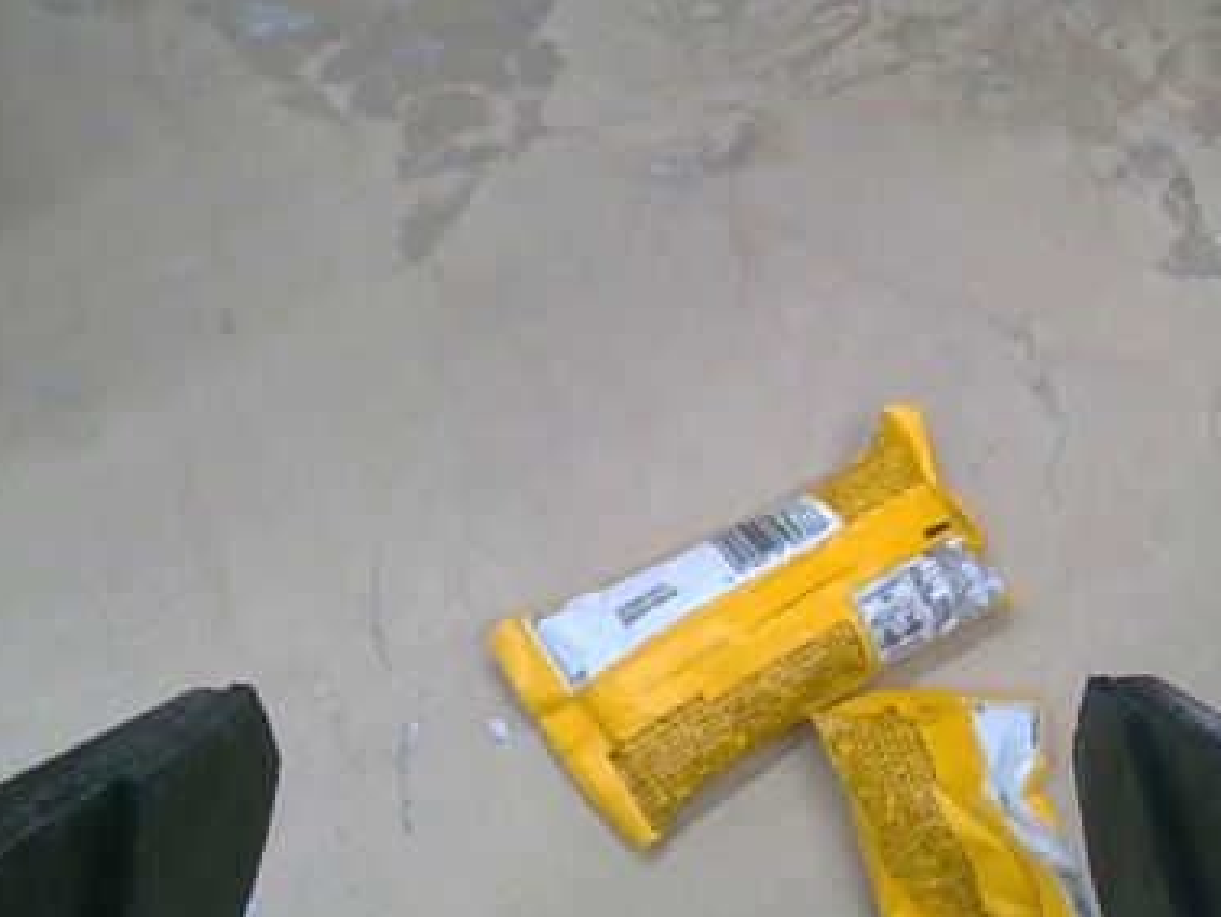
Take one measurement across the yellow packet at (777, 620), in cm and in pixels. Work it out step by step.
Actual span ≈ 12.3 cm
Opposite edges: (551, 746), (967, 515)
Span in the image = √((967 − 551)² + (746 − 515)²) = 476 px
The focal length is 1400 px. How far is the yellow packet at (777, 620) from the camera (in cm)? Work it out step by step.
Distance = focal length × actual span ÷ span in the image = 1400 × 12.3 ÷ 476 = 36.2 cm
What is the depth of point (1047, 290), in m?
0.434
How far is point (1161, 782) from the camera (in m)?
0.123
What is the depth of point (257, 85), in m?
0.417
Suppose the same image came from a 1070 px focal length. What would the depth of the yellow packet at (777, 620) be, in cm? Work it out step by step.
Distance = focal length × actual span ÷ span in the image = 1070 × 12.3 ÷ 476 = 27.6 cm
